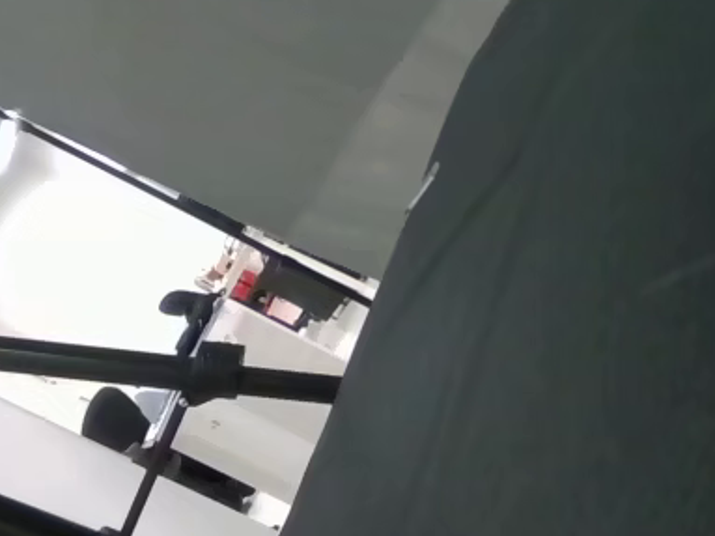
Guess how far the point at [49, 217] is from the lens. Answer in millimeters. 6088 mm.
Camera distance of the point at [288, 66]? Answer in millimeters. 1952 mm.
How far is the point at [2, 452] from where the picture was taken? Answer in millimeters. 2336 mm.
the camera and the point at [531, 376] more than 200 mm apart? Yes.
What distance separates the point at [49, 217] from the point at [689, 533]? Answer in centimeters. 611.3 cm.
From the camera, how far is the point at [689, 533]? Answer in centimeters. 21.8 cm.
